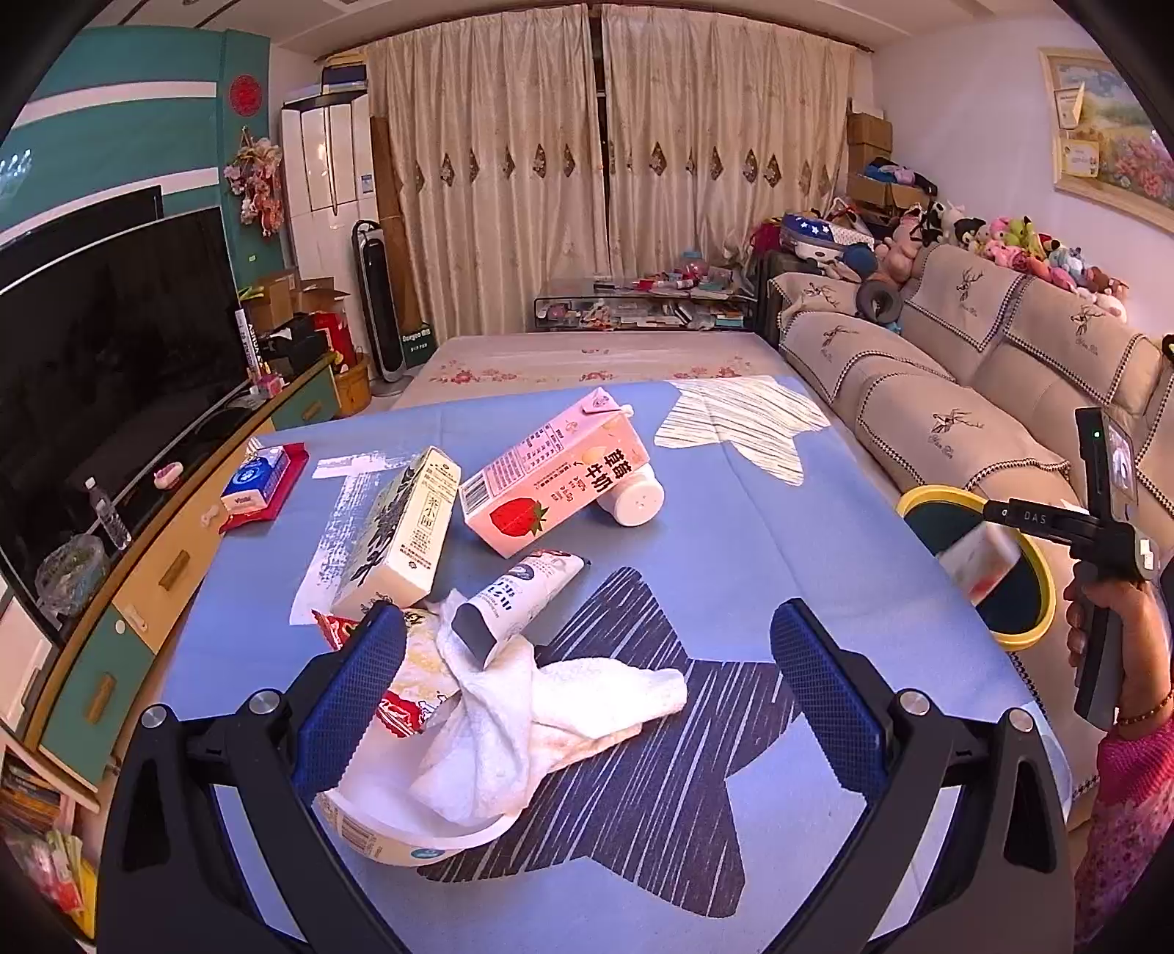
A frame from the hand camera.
gripper aperture needed for the pink strawberry milk carton @ (558, 474), in millimetres?
58

Pick the farther one: the white tube or the shallow paper bowl.
white tube

how long the pink strawberry milk carton @ (558, 474) in real life
[millimetres]
119

Could you check which is nearer to the camera, the pink strawberry milk carton @ (558, 474) or the cream carton @ (400, 536)?
cream carton

Give the 3D distance separating the cream carton @ (400, 536) and the pink strawberry milk carton @ (558, 474). [millimetres]
105

Is it the crumpled white towel or the small white bottle that's closer to the camera?
crumpled white towel

